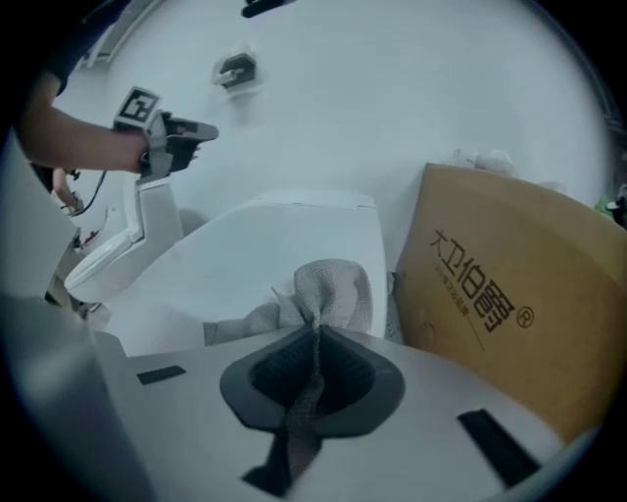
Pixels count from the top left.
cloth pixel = 330,284
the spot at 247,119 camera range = 52 centimetres
